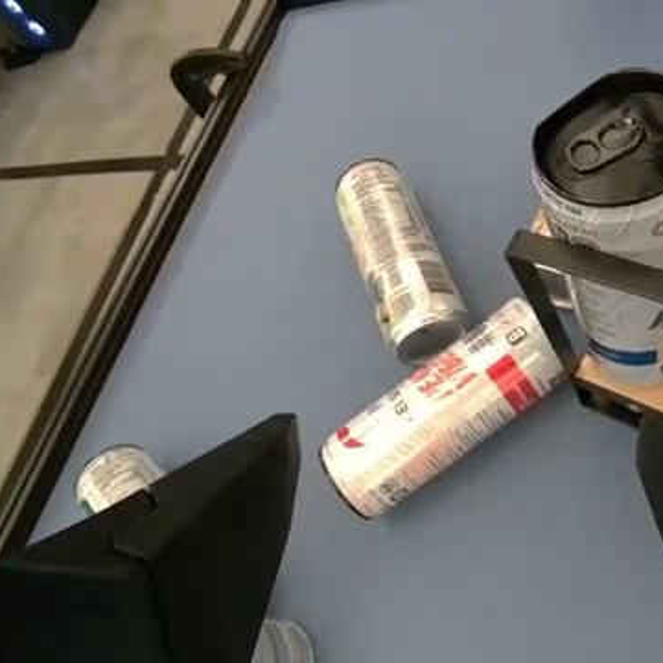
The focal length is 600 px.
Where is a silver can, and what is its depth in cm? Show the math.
Location: (395, 247)
Endpoints: (363, 275), (434, 242)
Span in the image = sqrt((434 - 363)^2 + (275 - 242)^2) = 78 px
True span: about 5.3 cm
Depth = focal length * true span / span in the image = 600 * 5.3 / 78 = 40.8 cm
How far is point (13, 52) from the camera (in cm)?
305.4
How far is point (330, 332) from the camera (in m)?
0.46
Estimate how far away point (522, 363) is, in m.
0.34
